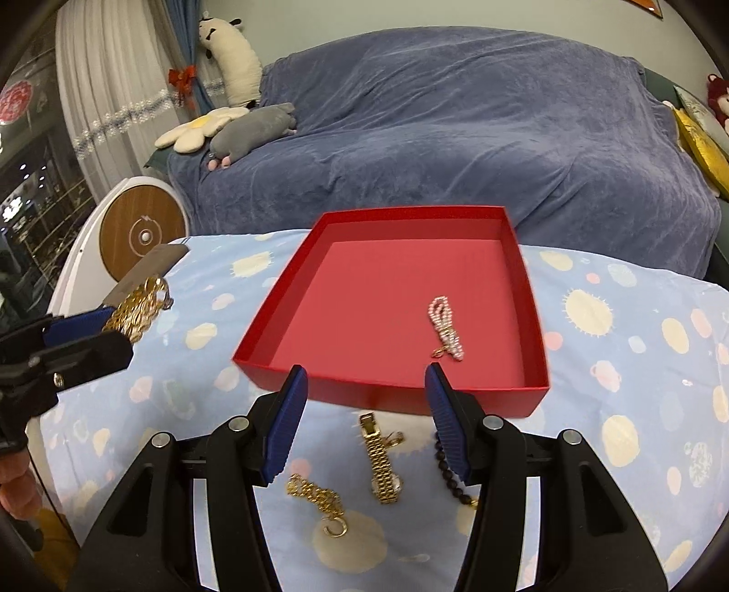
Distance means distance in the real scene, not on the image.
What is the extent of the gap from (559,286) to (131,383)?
0.547 meters

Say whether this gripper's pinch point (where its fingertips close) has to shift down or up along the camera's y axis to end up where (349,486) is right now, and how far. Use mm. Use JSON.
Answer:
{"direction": "down", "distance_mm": 101}

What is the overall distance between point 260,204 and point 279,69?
3.165ft

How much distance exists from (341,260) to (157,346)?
28.7 centimetres

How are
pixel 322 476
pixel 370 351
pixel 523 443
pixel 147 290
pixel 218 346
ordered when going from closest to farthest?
pixel 523 443, pixel 147 290, pixel 322 476, pixel 370 351, pixel 218 346

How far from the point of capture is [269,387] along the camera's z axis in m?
0.231

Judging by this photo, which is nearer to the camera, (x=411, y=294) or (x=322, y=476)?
(x=322, y=476)

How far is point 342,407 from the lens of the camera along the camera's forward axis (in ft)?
0.717

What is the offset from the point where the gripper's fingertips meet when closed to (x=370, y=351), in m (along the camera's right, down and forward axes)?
(0.004, 0.014, 0.124)

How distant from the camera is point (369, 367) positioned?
24.2 centimetres

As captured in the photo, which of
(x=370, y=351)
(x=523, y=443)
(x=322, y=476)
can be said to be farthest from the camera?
(x=370, y=351)

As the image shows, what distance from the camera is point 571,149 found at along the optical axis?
57.8 cm

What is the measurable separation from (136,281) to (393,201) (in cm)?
68.7

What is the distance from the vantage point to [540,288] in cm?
26.8

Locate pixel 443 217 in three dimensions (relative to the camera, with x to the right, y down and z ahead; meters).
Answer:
(0.098, -0.098, 0.333)

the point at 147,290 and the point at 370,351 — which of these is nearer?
the point at 147,290

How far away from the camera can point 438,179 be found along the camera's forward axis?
69.3cm

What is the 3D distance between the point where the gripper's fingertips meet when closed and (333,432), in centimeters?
10.6

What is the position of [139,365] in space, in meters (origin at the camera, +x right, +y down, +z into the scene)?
(-0.311, 0.096, 0.285)

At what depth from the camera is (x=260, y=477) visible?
0.061m

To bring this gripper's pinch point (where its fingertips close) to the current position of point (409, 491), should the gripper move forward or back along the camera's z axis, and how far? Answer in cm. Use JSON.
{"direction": "forward", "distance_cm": 3.0}

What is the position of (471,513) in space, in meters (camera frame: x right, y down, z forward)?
(0.072, 0.147, 0.137)

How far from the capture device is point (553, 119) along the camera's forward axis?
2.274ft

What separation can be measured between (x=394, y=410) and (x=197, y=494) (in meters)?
0.193

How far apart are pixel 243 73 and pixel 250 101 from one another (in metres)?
0.214

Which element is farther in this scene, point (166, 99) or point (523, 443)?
point (166, 99)

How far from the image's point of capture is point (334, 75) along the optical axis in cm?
106.7
